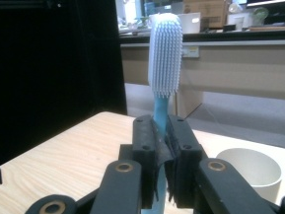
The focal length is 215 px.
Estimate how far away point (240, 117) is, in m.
1.93
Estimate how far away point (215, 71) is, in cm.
160.4
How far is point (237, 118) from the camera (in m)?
1.92
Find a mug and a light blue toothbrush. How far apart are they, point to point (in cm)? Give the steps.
Mug: at (249, 171), depth ~ 28.2 cm
Light blue toothbrush: at (165, 54), depth ~ 8.3 cm
Gap in the image plane ~ 16.6 cm
Depth gap = 28.2 - 8.3 = 19.9 cm
Straight-line distance = sqrt(gap in the image plane**2 + depth gap**2) = sqrt(16.6**2 + 19.9**2) = 25.9 cm
